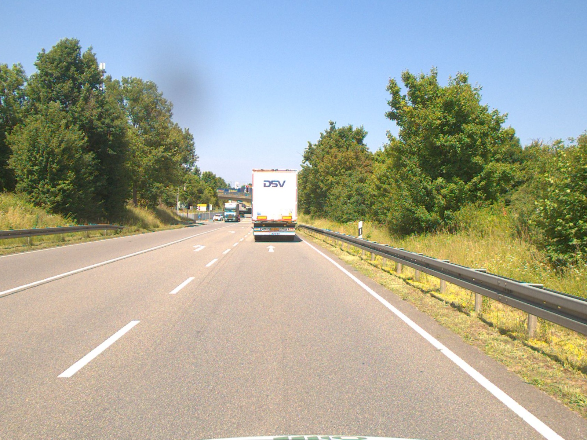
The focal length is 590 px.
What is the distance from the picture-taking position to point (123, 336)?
742cm

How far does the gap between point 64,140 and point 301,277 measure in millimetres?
30731

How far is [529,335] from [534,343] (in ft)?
1.06

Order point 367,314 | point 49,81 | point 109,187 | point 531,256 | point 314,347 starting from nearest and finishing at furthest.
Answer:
point 314,347 < point 367,314 < point 531,256 < point 49,81 < point 109,187

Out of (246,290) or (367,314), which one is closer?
(367,314)

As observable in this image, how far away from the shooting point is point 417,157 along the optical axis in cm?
2785

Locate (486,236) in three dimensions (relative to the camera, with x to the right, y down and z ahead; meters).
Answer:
(6.33, 0.52, 19.50)

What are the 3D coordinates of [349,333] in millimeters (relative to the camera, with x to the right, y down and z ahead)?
(738, 1413, 7763)

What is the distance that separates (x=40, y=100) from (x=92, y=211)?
28.9 ft

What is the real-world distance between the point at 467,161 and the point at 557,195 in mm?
12938

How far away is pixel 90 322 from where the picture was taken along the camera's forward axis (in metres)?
8.18

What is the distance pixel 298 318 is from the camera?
8.82 m

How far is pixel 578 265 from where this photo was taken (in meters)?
11.2

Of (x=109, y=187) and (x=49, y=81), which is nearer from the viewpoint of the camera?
(x=49, y=81)

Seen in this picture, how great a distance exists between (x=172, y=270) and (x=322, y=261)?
18.3 ft

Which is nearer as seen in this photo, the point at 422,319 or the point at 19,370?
the point at 19,370

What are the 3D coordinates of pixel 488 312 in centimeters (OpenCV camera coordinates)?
(314, 142, 959)

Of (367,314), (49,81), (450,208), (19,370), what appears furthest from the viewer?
(49,81)

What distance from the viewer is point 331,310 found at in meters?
9.59

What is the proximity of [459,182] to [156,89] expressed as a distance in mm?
53193

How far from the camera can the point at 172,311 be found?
9269 mm

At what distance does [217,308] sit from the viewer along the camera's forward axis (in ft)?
31.5

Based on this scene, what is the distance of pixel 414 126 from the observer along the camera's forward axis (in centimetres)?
2753
